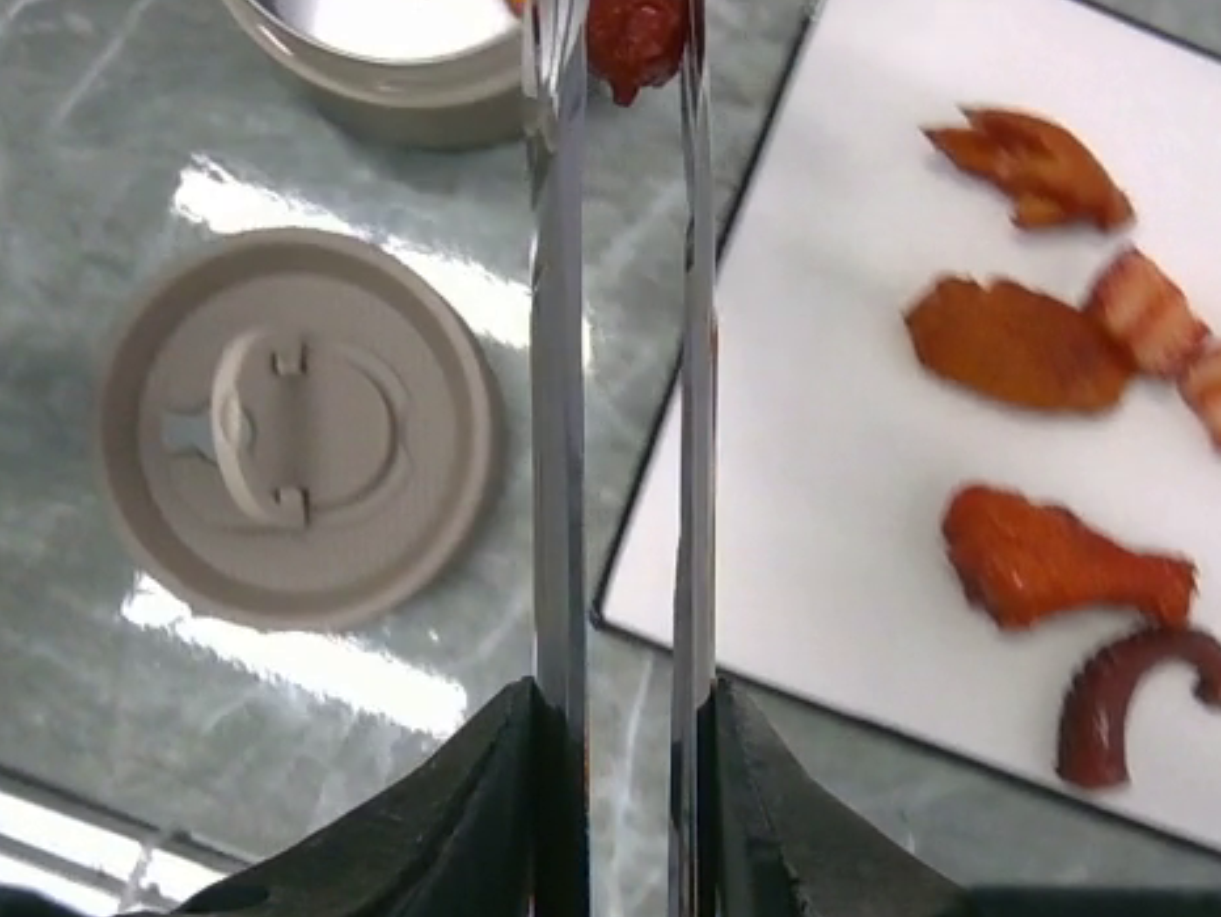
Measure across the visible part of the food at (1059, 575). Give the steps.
Real span ≈ 7.1 cm
Opposite edges: (947, 540), (1187, 616)
Apparent span = √((1187 − 947)² + (616 − 540)²) = 252 px
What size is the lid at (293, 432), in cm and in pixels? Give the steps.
Real span ≈ 11.3 cm
Opposite edges: (151, 290), (437, 576)
Apparent span = √((437 − 151)² + (576 − 290)²) = 404 px
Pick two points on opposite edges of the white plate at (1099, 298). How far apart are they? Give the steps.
Real span ≈ 21.2 cm
Opposite edges: (938, 746), (1189, 51)
Apparent span = √((1189 − 938)² + (746 − 51)²) = 739 px
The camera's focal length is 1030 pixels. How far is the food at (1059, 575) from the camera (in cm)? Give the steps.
Depth = focal length × real span / apparent span = 1030 × 7.1 / 252 = 29.0 cm
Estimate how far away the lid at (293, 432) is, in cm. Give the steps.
Depth = focal length × real span / apparent span = 1030 × 11.3 / 404 = 28.8 cm
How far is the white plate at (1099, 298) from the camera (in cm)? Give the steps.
Depth = focal length × real span / apparent span = 1030 × 21.2 / 739 = 29.5 cm
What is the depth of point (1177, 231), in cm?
29.6
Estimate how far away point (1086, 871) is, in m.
0.32
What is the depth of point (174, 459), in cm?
29.2
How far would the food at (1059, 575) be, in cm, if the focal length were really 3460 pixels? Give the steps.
Depth = focal length × real span / apparent span = 3460 × 7.1 / 252 = 97.5 cm
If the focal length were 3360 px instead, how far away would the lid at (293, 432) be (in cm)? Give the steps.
Depth = focal length × real span / apparent span = 3360 × 11.3 / 404 = 94.0 cm
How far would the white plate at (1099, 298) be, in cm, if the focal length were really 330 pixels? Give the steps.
Depth = focal length × real span / apparent span = 330 × 21.2 / 739 = 9.5 cm
